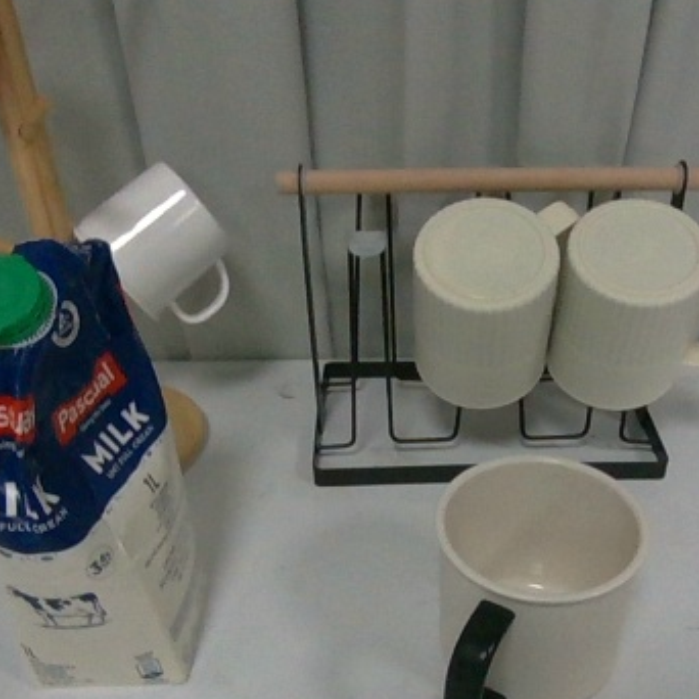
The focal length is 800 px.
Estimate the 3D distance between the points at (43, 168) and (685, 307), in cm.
34.7
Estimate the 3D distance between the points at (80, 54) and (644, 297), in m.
0.35
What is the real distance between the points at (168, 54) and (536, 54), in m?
0.21
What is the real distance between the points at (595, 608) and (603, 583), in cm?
1.1
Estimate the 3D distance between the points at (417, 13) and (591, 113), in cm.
12.4
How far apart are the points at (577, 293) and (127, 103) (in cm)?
29.9
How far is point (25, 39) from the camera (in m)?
0.40
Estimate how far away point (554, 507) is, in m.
0.40
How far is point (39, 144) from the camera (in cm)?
41.9
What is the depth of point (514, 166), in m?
0.52
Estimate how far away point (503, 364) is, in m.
0.44
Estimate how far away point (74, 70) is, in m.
0.47
